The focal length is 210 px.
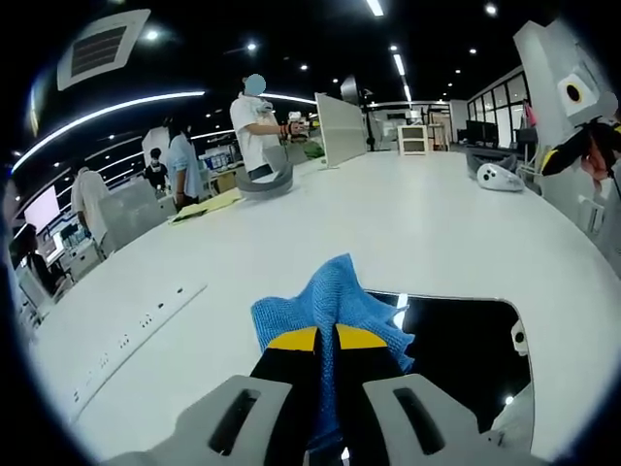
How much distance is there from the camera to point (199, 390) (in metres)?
0.09

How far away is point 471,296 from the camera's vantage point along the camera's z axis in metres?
0.13

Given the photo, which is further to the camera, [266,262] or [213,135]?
[213,135]

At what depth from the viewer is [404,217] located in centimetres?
28.8

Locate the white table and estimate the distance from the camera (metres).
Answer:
[408,223], 0.268 metres

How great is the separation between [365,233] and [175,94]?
13.977 ft

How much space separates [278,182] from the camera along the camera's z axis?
0.53m

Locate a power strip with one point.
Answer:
(126, 335)

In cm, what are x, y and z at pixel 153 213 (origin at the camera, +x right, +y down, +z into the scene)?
(-115.0, -17.0, 104.1)

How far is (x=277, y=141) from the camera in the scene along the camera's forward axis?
1349 mm

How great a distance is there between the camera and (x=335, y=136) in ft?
3.06

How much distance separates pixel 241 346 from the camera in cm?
13.1

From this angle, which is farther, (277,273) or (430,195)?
(430,195)

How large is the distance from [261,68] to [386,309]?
4897mm

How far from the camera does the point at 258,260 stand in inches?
9.66

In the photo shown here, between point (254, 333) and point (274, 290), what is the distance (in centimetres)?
5.3

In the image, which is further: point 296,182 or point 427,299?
point 296,182

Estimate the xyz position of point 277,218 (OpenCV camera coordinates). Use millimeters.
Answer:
(-82, -36, 375)

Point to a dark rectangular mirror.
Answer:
(466, 340)

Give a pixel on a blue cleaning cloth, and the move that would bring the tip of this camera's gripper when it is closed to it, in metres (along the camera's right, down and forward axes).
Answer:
[330,296], offset (0.008, -0.011, 0.010)

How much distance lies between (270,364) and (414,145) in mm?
1303
